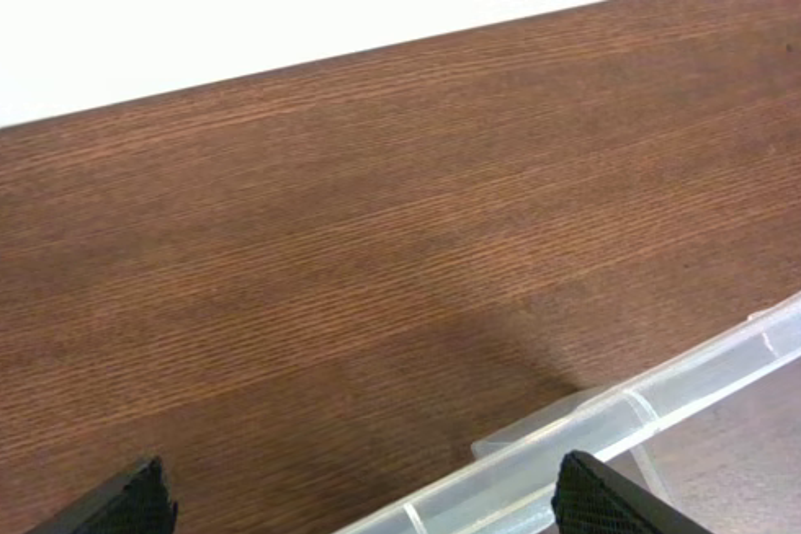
L/R offset from the jaws to the container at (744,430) (centimetres; use signs: + is left):
-17.7
remaining stroke from the gripper tips to the container (centimetres):
12.4
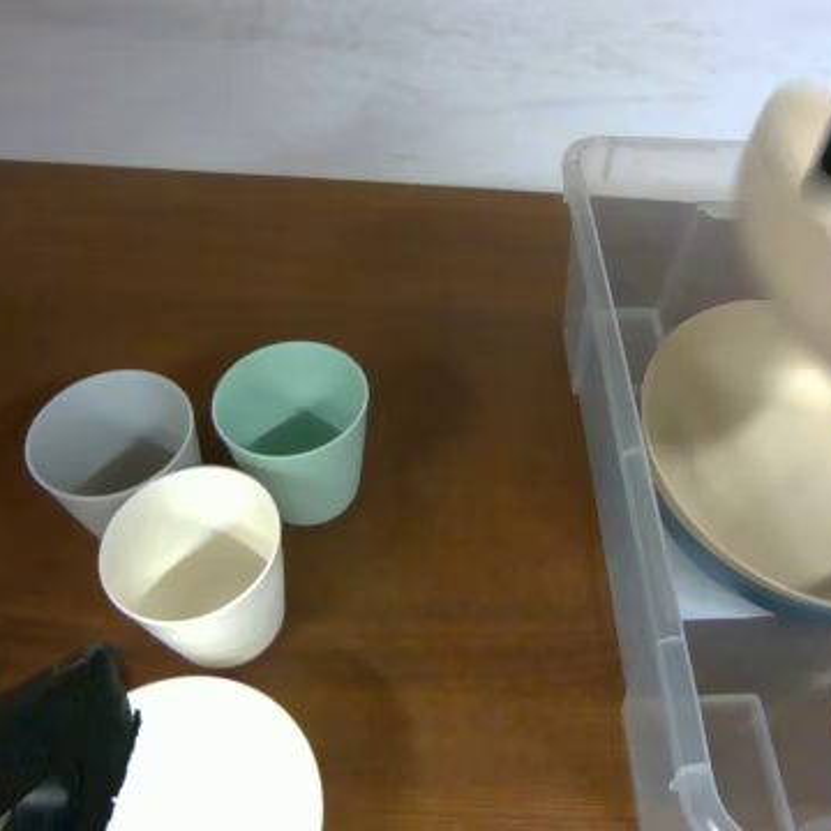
L/R offset from the jaws to the white plate at (225,774) (centimetres; positive means left):
12.0
remaining stroke from the gripper tips to the white plate at (225,774) (centimetres):
15.7
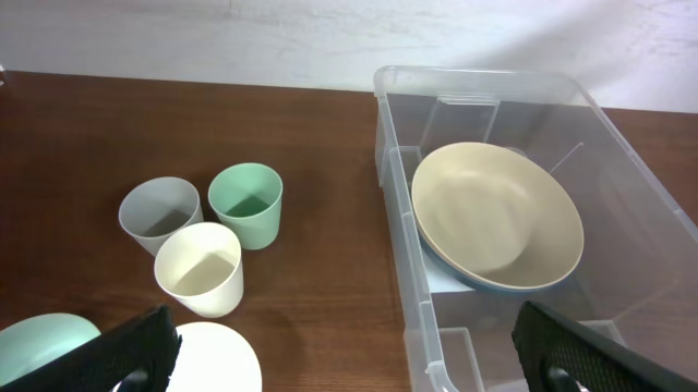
L/R offset from the jaws to the white dish at (495,211) (centimetres; use signs: + is left):
-19.8
remaining stroke from the gripper tips to the white dish at (495,211) (centimetres):
35.0
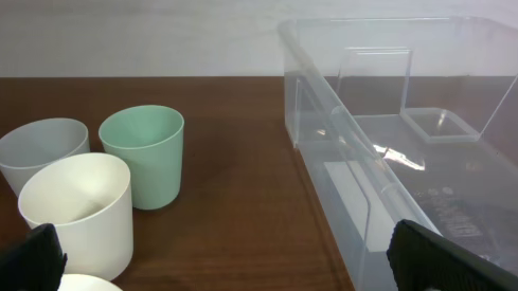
L/R offset from the jaws to the green cup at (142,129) (centimetres; positive means left):
8.9
remaining stroke from the gripper tips to the green cup (centimetres):
24.2
